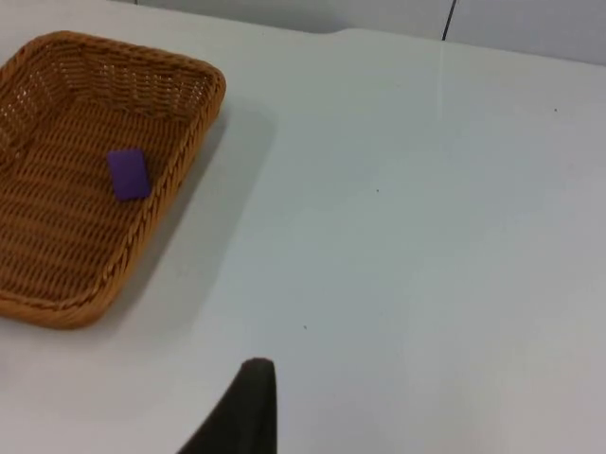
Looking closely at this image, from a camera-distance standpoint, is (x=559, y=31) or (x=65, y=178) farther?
(x=559, y=31)

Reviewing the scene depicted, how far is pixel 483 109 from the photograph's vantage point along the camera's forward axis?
25.17 inches

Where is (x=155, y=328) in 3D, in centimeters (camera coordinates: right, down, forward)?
(-10.8, 6.3, 42.9)

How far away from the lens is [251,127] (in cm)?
59.1

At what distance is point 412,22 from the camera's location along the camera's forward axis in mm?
714

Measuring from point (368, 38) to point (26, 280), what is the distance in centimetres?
49.1

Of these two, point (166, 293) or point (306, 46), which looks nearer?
point (166, 293)

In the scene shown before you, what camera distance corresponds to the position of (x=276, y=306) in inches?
17.67

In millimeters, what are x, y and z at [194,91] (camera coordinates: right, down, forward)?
(-103, -147, 557)

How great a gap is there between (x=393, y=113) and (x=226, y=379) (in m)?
0.355

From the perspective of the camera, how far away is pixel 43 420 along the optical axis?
1.245 ft

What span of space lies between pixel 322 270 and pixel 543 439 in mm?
201

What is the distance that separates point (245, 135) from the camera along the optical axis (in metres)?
0.581

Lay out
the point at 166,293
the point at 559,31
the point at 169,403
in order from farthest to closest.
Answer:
the point at 559,31, the point at 166,293, the point at 169,403

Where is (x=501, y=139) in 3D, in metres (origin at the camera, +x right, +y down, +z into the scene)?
(0.208, -0.109, 0.607)

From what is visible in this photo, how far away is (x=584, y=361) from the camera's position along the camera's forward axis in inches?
17.20

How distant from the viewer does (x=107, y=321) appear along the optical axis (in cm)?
43.0

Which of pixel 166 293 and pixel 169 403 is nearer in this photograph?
pixel 169 403

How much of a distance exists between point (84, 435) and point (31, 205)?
0.218m

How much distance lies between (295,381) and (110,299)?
14.3 cm

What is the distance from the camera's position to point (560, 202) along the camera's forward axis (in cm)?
54.9

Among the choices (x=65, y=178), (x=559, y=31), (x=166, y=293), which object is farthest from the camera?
(x=559, y=31)

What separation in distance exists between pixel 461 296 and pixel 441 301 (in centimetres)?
1.8
